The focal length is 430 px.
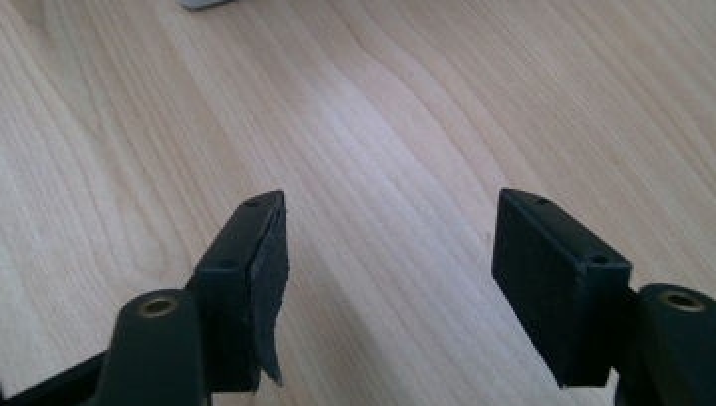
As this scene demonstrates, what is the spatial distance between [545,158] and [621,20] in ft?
0.344

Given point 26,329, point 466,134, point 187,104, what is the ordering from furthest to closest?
point 466,134 > point 187,104 > point 26,329

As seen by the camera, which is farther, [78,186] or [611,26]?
[611,26]

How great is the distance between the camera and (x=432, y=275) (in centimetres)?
15.8

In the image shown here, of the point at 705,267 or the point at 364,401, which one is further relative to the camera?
the point at 705,267

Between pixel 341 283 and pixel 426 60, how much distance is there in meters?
0.105

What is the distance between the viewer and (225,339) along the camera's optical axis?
7.0 cm

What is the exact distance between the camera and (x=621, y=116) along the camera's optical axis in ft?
0.662

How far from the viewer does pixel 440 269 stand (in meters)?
0.159

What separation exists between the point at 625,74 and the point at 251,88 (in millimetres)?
181

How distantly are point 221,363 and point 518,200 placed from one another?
65 millimetres

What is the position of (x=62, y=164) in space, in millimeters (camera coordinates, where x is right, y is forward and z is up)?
(-99, 144, 13)

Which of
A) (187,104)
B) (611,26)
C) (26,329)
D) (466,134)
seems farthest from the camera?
(611,26)

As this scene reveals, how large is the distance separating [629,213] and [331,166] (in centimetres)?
12.9

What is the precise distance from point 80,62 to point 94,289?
8.4 centimetres

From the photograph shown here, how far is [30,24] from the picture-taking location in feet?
0.516

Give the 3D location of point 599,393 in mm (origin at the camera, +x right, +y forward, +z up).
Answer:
(87, 156, -68)

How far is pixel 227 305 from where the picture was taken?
0.224 feet

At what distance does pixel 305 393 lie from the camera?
137 millimetres

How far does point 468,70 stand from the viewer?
19.2 cm

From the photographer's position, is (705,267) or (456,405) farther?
(705,267)

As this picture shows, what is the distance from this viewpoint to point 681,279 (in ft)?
0.586

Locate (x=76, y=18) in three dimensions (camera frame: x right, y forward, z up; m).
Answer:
(-0.108, 0.162, 0.070)
